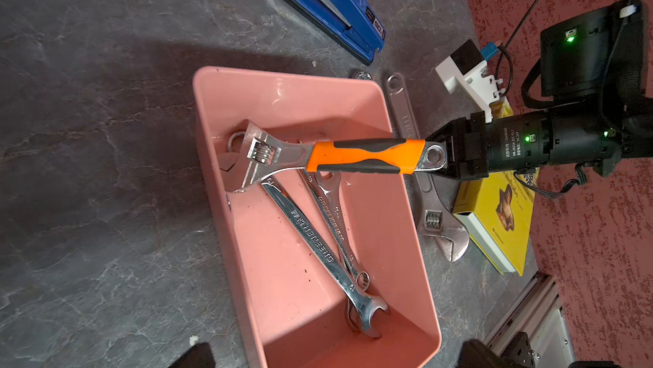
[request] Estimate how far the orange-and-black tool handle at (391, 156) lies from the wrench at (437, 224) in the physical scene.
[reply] approximately 18.5 cm
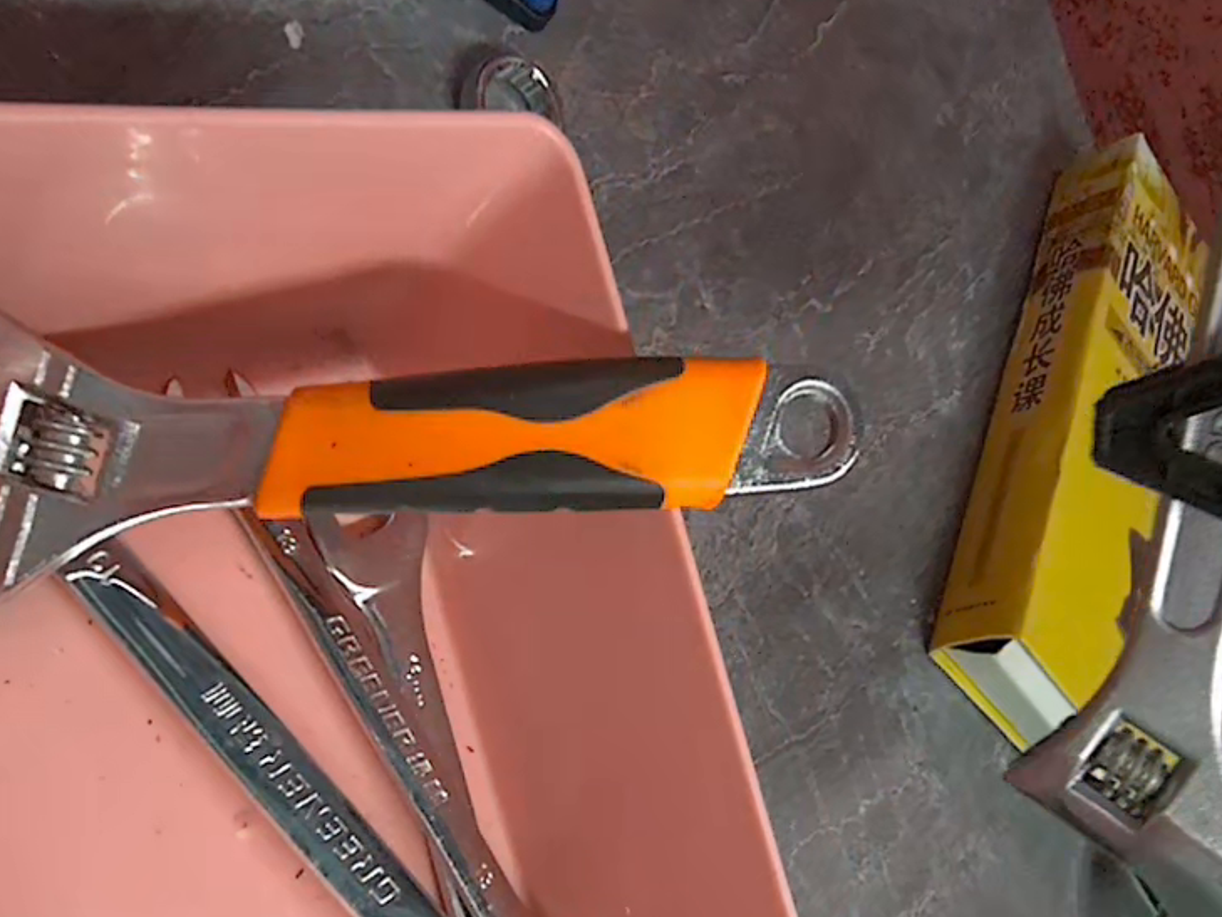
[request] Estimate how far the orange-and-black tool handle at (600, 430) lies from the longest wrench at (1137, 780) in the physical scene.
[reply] approximately 16.9 cm
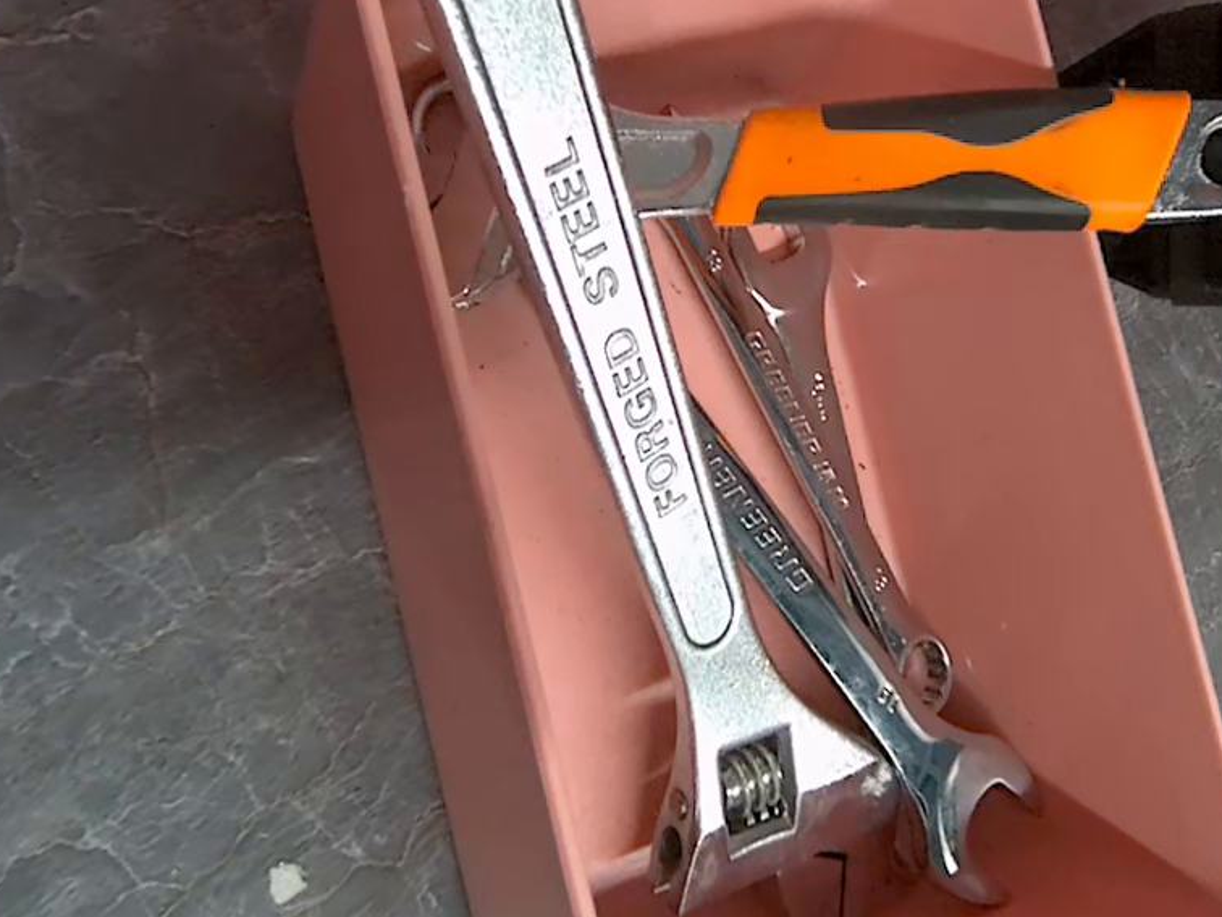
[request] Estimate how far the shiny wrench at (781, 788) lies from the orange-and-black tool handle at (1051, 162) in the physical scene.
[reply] approximately 14.3 cm
